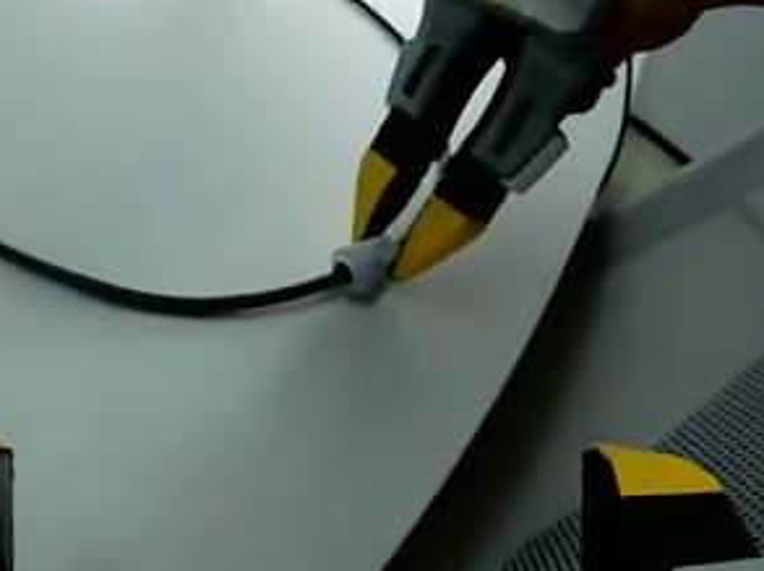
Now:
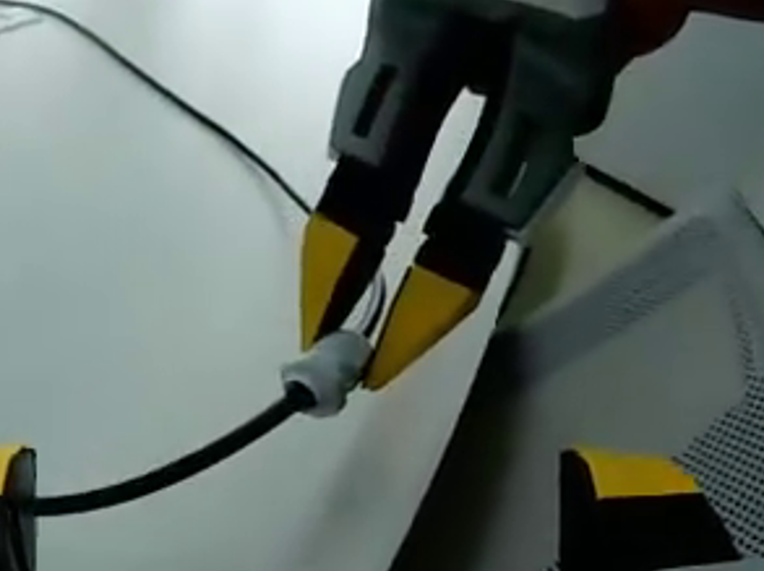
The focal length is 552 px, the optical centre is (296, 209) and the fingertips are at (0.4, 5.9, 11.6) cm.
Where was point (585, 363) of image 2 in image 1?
[671, 250]
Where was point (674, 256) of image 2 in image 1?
[757, 160]
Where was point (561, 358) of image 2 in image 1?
[648, 243]
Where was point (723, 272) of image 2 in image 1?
out of view
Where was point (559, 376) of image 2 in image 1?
[645, 260]
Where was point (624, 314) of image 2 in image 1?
[709, 206]
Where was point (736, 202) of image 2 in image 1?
out of view
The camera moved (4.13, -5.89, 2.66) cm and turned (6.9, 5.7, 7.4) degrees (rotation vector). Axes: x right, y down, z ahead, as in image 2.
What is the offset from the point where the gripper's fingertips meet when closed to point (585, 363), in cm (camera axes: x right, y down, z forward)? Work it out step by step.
Same point in image 1: (671, 250)
Lens distortion: too large to triangulate
Depth ≈ 28.1 cm
Right of the camera ≈ 16.8 cm
Down from the camera ≈ 9.0 cm
From the fingertips = (right, down, depth) − fingertips = (16.8, 9.0, 28.1) − (0.4, 5.9, 11.6) = (16.4, 3.1, 16.5) cm
Would the fingertips close on that exact spot? no
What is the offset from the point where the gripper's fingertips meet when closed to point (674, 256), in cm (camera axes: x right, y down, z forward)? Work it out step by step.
Same point in image 1: (757, 160)
Lens distortion: too large to triangulate
Depth ≈ 25.2 cm
Right of the camera ≈ 20.8 cm
Down from the camera ≈ 2.6 cm
From the fingertips = (right, down, depth) − fingertips = (20.8, 2.6, 25.2) − (0.4, 5.9, 11.6) = (20.4, -3.3, 13.6) cm
Would the fingertips close on that exact spot? no
